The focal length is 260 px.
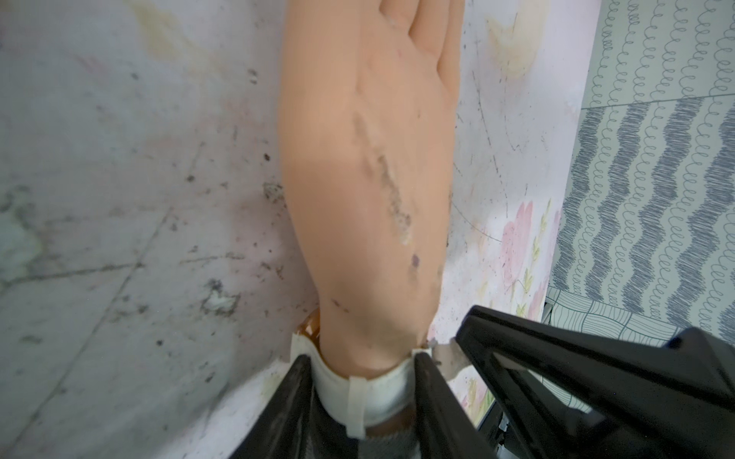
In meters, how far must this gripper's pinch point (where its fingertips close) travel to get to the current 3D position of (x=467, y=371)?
0.224

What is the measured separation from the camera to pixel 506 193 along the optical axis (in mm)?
254

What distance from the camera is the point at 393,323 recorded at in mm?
78

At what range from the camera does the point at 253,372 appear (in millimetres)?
97

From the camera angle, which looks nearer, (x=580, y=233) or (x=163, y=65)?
(x=163, y=65)

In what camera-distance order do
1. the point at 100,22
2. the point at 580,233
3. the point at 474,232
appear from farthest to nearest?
the point at 580,233, the point at 474,232, the point at 100,22

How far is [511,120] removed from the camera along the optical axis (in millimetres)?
229

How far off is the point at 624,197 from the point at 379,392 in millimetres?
641

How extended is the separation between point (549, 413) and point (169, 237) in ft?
0.540

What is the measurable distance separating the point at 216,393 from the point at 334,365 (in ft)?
0.145

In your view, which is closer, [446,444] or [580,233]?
[446,444]

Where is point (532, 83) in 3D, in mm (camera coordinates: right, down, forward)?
(166, -128, 251)

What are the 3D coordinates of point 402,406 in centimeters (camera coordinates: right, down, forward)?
(1.3, 5.5, 8.3)

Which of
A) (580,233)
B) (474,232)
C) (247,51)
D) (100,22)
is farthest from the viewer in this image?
(580,233)

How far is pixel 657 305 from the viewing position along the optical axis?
1.558ft

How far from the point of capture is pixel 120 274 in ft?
0.216

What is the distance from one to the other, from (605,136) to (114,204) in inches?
27.19

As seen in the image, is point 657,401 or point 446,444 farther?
point 657,401

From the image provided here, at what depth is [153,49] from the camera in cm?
6.2

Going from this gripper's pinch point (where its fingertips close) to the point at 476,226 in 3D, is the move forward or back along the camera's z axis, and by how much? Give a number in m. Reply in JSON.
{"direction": "forward", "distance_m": 0.123}

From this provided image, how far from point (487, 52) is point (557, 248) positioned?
548mm

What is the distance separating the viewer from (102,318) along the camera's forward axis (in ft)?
0.213

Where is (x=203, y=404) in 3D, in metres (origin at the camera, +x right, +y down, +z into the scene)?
(-0.053, 0.056, 0.086)

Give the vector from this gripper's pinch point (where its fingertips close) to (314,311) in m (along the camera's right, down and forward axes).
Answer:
(-0.021, -0.015, 0.016)

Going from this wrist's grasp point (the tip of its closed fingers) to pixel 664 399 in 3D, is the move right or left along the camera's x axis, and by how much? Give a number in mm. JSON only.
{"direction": "right", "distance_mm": 97}

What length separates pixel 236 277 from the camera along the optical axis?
0.282ft

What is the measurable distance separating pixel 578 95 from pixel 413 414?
513 millimetres
